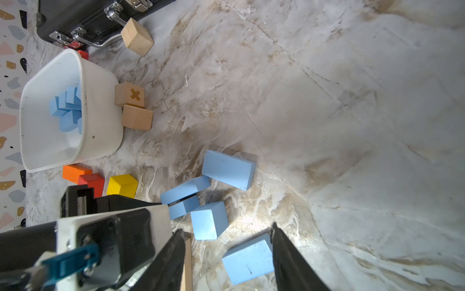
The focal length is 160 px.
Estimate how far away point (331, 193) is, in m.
0.155
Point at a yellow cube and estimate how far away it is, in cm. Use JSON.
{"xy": [123, 184], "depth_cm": 25.2}
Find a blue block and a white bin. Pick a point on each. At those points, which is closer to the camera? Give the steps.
Blue block: at (231, 170), depth ≈ 18.3 cm
White bin: at (50, 148), depth ≈ 35.9 cm
Comparison: 18.3 < 35.9
Closer: blue block
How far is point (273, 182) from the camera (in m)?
0.178
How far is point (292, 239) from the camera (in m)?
0.169
